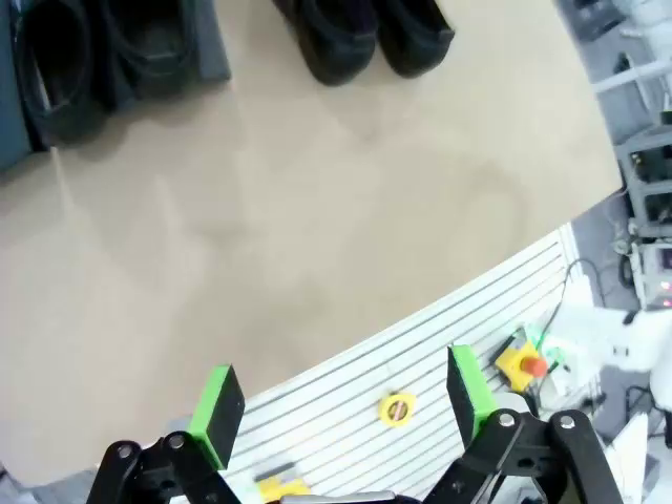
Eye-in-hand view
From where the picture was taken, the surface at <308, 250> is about 44.0 cm away.
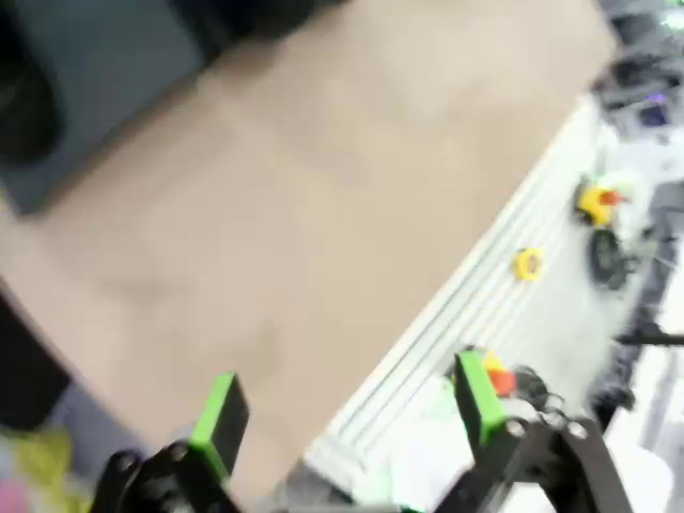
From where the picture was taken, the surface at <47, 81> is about 22.3 cm away.
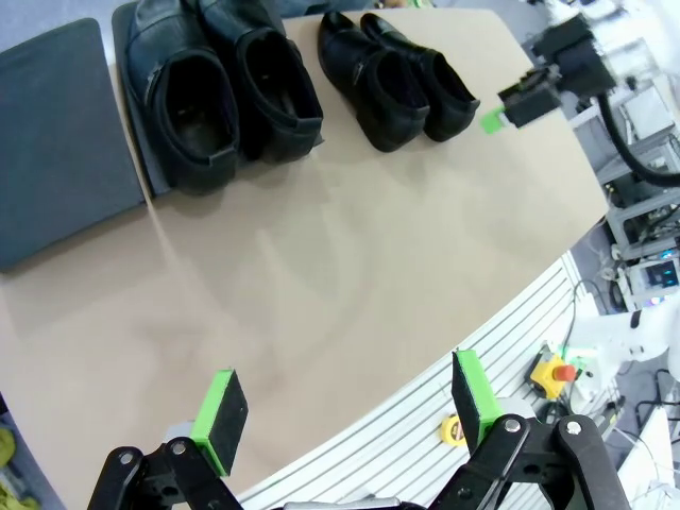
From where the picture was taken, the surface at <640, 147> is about 212.0 cm away.
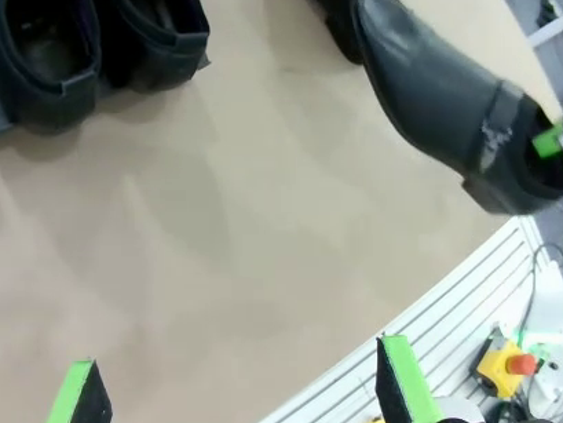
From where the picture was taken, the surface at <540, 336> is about 81.2 cm away.
